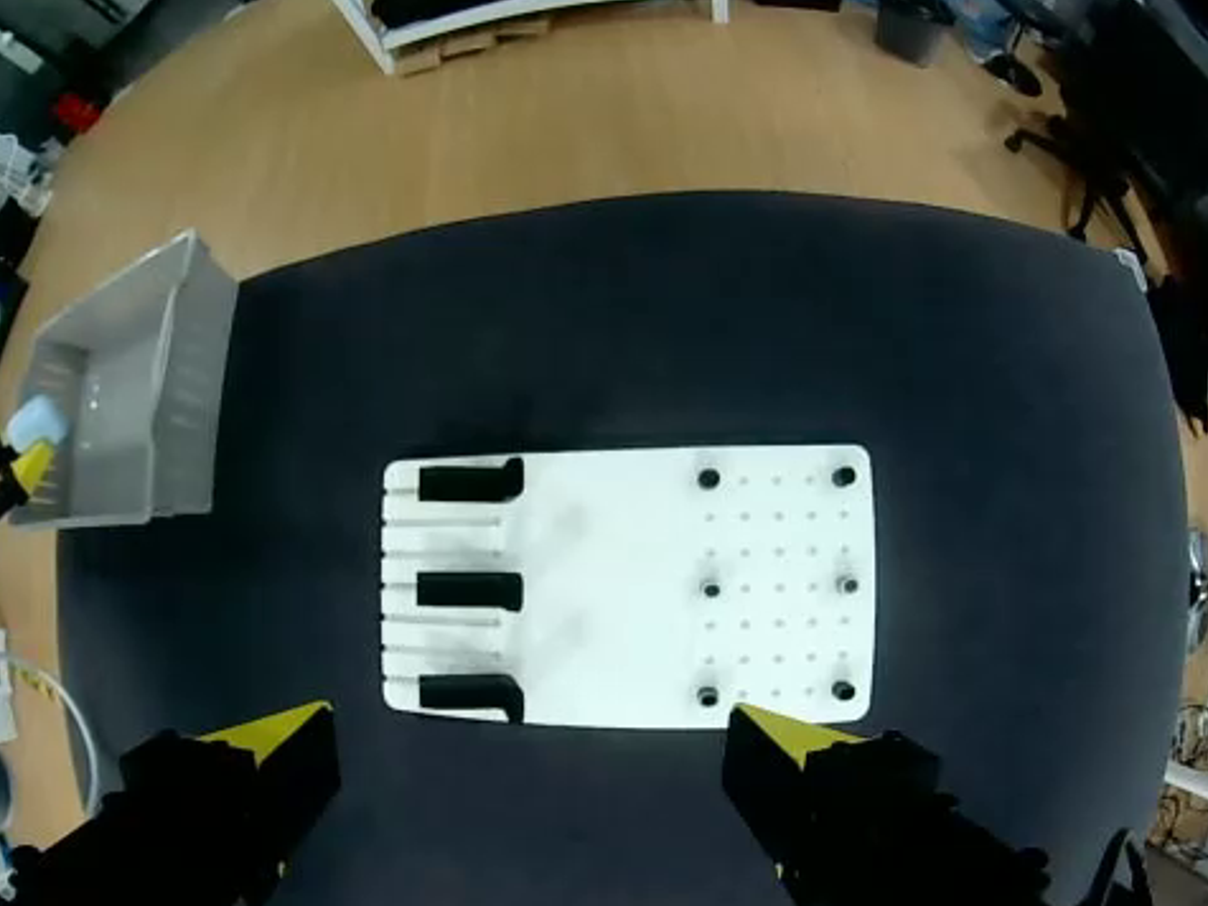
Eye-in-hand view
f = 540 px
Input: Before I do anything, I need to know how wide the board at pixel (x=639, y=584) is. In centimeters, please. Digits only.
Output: 15.9
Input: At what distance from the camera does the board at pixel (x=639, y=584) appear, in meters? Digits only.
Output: 0.296
